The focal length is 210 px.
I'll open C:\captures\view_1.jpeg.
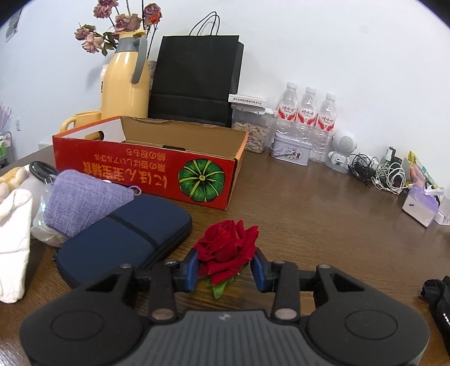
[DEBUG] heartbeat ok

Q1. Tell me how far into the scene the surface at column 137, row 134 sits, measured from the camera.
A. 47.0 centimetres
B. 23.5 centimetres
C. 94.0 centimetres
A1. A.

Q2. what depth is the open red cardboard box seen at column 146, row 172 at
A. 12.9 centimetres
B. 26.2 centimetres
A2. B.

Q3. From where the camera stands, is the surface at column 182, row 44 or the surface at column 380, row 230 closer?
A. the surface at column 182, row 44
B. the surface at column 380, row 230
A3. B.

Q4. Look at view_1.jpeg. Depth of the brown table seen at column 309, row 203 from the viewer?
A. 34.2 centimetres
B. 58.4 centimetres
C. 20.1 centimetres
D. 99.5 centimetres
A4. A.

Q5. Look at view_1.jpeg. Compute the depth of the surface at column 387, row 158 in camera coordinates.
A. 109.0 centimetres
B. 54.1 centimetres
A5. B.

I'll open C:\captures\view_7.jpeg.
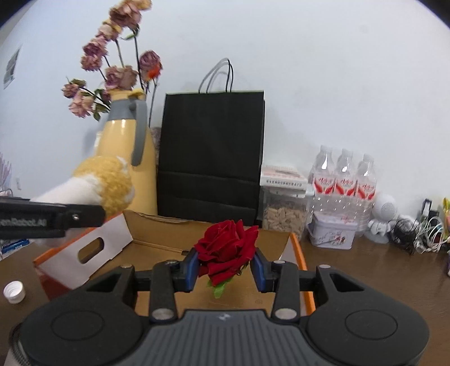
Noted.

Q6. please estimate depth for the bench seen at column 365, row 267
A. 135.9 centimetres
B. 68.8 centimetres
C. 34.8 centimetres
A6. C.

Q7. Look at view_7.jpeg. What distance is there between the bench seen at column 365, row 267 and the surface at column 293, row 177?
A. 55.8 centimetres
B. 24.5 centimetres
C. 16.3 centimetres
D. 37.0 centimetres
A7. B.

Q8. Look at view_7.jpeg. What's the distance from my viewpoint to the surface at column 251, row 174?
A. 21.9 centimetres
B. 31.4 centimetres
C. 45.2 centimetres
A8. C.

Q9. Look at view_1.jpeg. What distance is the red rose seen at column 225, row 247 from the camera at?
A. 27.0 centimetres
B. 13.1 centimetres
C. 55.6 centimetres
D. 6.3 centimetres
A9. B.

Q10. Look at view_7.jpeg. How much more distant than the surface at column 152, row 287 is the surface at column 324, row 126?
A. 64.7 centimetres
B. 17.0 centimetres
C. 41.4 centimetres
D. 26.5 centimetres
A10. C.

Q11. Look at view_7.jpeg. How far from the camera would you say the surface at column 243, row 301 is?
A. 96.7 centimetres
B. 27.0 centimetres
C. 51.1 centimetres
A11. B.

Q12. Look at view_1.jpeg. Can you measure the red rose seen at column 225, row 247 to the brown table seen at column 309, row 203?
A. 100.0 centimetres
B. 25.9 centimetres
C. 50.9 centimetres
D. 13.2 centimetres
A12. B.

